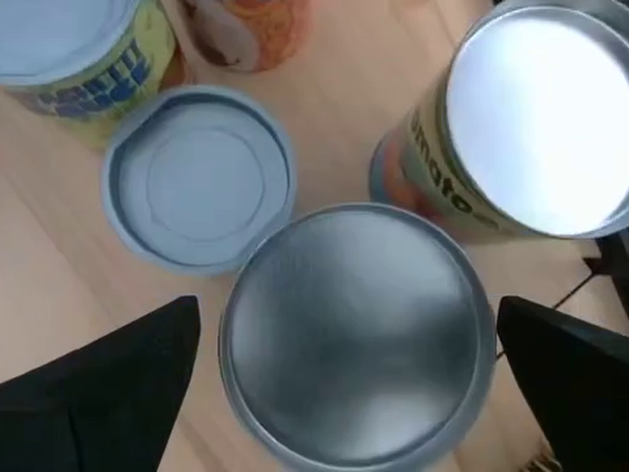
Distance and direction, both horizontal and vertical, from the gripper's aim to the tomato can located at column 247, row 32? No need to be exact.
Answer: left 43 millimetres, up 77 millimetres
Along the tool's pointing axis, how far past the tip is the tomato can located at column 247, row 32? No need to be exact.
Answer: 124 millimetres
